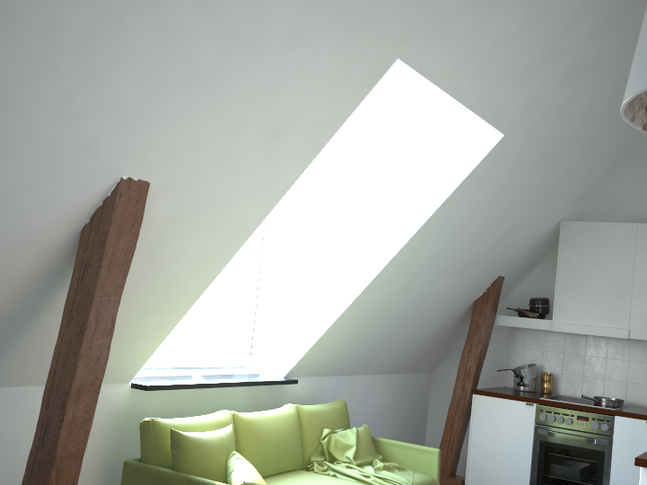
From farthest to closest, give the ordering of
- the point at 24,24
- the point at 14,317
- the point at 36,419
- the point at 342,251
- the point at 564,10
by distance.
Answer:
1. the point at 342,251
2. the point at 564,10
3. the point at 36,419
4. the point at 14,317
5. the point at 24,24

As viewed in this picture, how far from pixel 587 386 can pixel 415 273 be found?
7.37 feet

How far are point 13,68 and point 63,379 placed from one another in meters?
1.23

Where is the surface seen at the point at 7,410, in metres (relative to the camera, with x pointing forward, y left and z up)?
(3.55, 1.42, -0.75)

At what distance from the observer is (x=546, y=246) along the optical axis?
268 inches

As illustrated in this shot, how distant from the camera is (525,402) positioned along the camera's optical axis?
20.4ft

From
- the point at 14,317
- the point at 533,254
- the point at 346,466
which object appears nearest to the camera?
the point at 14,317

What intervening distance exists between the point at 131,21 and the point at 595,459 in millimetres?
4858

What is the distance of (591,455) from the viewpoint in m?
5.91

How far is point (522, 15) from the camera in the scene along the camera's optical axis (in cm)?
394

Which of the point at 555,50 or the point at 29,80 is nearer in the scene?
the point at 29,80

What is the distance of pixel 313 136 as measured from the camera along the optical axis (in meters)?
3.60

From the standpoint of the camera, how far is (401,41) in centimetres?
349

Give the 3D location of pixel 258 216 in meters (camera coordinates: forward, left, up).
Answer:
(3.79, 0.31, 0.12)

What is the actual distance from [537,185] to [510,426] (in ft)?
6.41

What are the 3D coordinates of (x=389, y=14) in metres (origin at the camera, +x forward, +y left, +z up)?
(3.31, -0.27, 0.94)

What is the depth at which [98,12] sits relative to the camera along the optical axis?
2.45 metres

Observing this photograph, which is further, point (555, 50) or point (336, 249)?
point (336, 249)

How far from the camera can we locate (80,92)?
2626mm

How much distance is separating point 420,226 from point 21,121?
9.53ft

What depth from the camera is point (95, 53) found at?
255cm

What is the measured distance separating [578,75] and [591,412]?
265 centimetres

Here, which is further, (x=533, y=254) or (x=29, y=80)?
(x=533, y=254)
